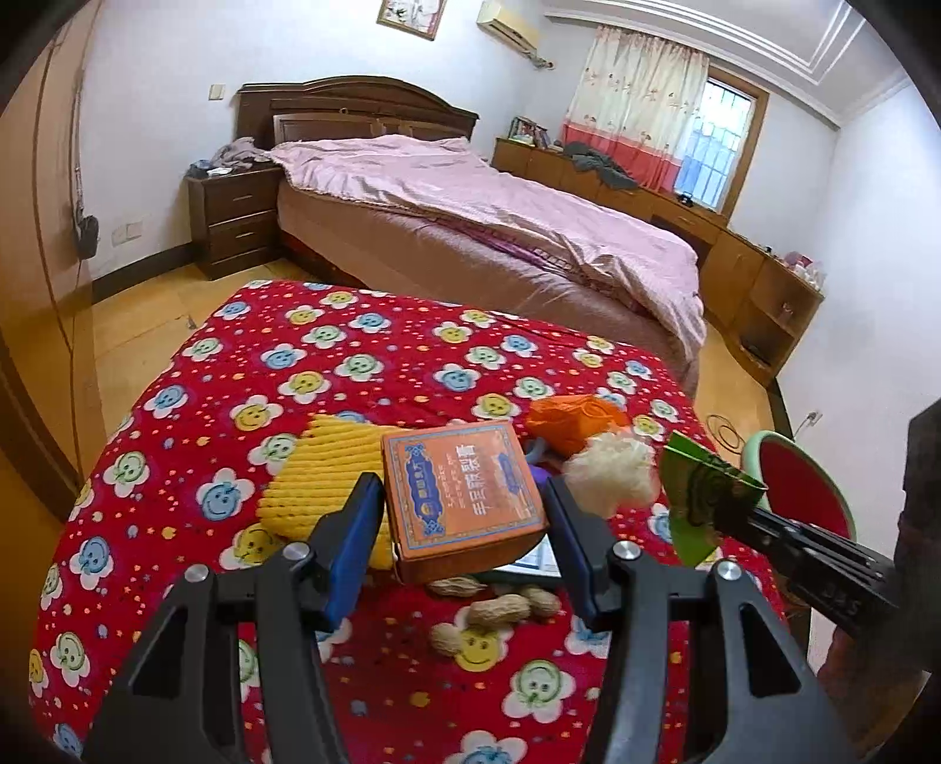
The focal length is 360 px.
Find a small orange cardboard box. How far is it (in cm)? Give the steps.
Position in the image: (462, 497)
Opposite edges: (387, 510), (537, 490)
Apparent size = √((537 − 387)² + (510 − 490)²) = 151 px
True size ≈ 4.7 cm
Depth = focal length × true size / apparent size = 360 × 4.7 / 151 = 11.2 cm
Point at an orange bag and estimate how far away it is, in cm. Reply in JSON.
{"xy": [566, 420], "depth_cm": 24.8}
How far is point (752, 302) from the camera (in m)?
2.04
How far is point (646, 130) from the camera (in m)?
2.43
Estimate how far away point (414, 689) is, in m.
0.13
